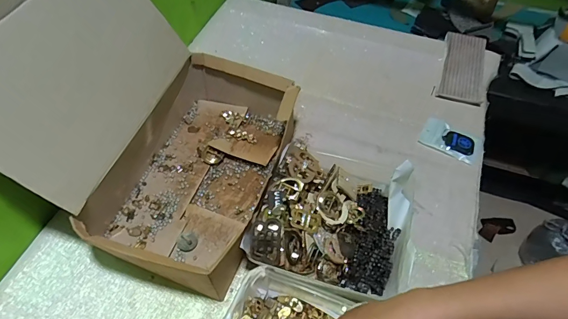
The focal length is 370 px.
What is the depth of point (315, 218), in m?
0.480
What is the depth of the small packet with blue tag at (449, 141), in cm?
64.8
